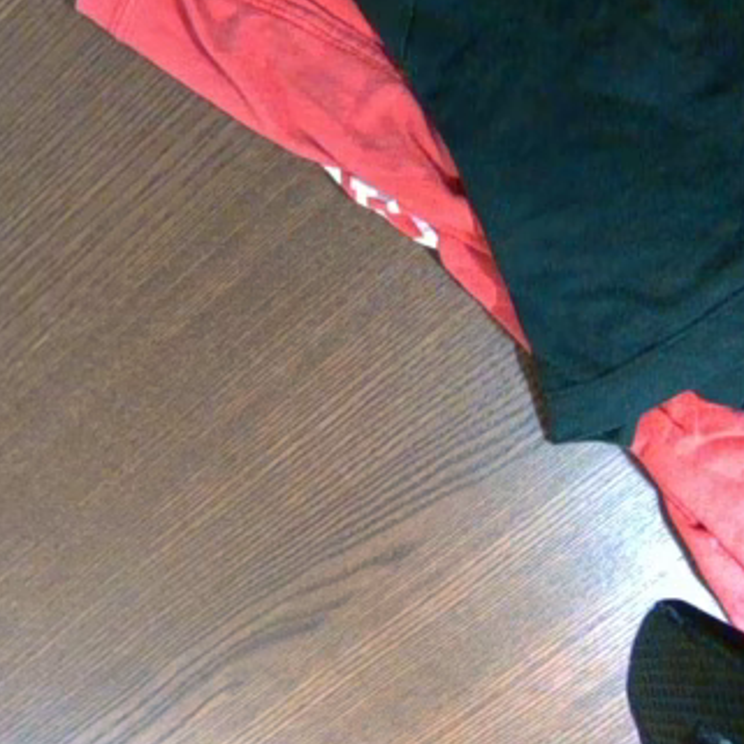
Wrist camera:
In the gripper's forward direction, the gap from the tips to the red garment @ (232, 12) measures 0.24 metres.
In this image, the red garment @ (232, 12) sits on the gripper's left.
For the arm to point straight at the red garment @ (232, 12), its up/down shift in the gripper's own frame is 0.07 metres up.
